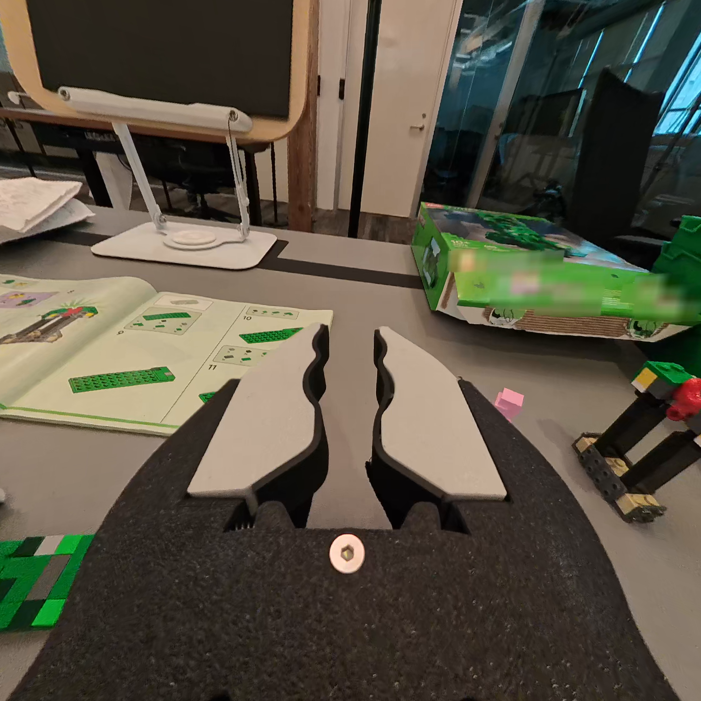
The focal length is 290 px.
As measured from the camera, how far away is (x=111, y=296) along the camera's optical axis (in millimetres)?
287

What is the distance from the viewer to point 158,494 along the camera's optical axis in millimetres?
62

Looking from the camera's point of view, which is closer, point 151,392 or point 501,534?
point 501,534

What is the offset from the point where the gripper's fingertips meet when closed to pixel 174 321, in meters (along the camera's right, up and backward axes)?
(-0.171, 0.018, -0.142)

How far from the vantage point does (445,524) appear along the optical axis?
0.211ft

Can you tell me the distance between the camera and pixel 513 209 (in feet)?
8.450

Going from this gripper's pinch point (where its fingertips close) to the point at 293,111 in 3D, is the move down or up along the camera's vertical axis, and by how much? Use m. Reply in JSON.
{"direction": "up", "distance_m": 0.271}

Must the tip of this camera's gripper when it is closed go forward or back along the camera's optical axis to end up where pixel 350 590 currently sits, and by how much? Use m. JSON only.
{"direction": "back", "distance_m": 0.098}

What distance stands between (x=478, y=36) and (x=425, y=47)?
1.584ft

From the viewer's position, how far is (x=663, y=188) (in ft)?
8.085

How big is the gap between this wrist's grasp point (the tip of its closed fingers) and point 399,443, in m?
0.078

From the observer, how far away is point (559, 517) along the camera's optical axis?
5.8 centimetres

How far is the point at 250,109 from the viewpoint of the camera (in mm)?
341

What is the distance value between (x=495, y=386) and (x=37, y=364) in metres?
0.361

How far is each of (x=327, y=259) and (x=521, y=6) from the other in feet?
12.923

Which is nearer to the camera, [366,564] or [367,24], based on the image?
[366,564]

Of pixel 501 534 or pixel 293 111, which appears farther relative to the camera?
pixel 293 111

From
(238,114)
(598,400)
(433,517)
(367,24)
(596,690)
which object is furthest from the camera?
(367,24)

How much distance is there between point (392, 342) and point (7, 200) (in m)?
0.572

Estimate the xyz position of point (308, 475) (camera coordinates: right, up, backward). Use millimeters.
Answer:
(-10, -30, -70)

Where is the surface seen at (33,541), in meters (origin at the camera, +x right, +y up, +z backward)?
(-0.145, -0.088, -0.135)

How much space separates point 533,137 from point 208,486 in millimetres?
4077

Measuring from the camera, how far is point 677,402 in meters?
0.155

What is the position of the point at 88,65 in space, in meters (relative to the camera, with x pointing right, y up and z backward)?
(-0.295, 0.321, -0.332)

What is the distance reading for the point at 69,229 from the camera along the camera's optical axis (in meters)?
0.458

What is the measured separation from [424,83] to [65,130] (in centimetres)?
299.5

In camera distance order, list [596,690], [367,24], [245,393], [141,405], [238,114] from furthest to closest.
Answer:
[367,24] > [238,114] > [141,405] > [245,393] > [596,690]
